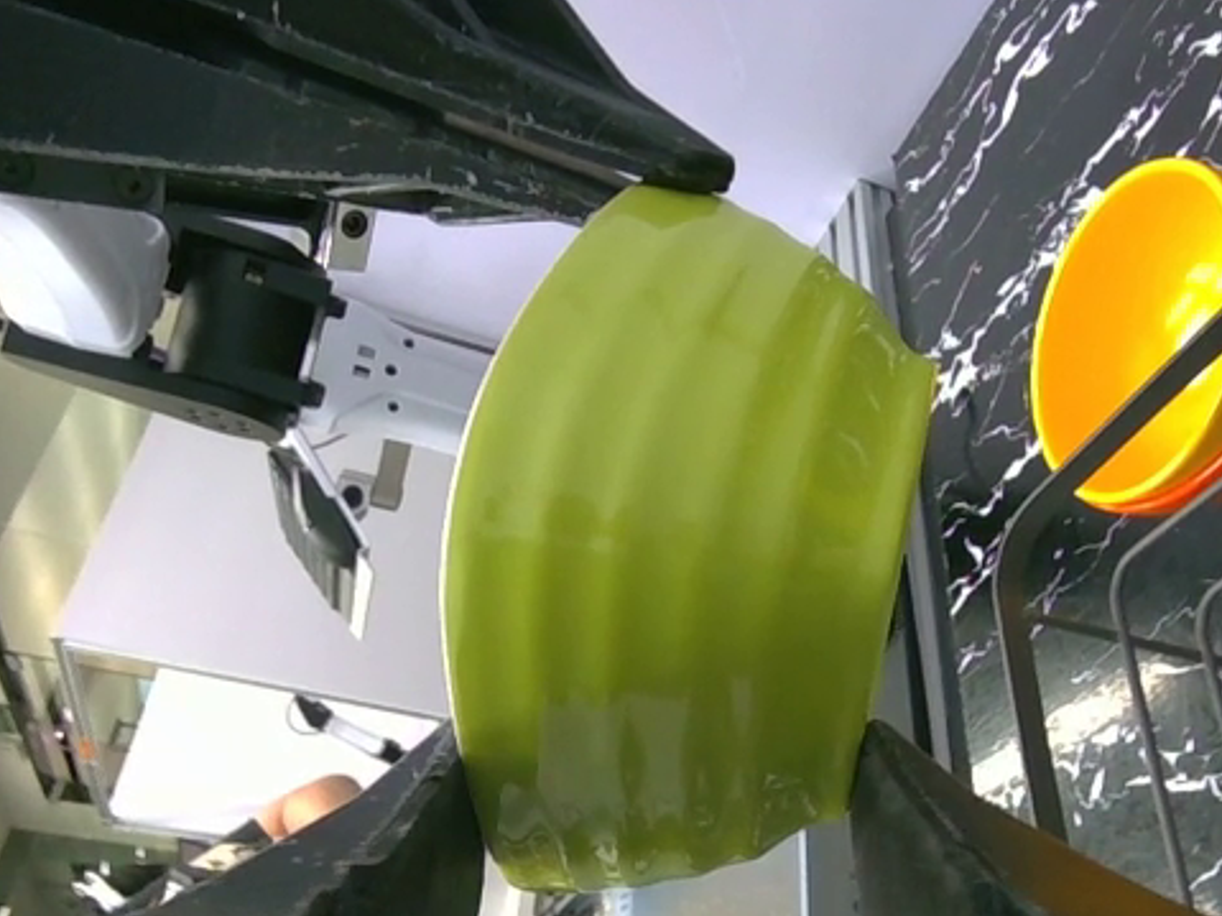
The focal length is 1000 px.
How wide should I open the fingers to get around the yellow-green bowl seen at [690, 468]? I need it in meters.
0.053 m

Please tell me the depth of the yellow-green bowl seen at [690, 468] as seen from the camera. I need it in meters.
0.113 m

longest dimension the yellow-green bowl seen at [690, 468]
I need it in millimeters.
94 mm

